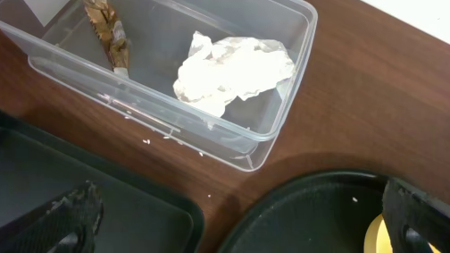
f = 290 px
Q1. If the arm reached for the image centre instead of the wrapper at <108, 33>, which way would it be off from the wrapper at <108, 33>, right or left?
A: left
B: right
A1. B

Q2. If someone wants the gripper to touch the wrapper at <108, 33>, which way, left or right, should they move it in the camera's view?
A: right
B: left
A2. B

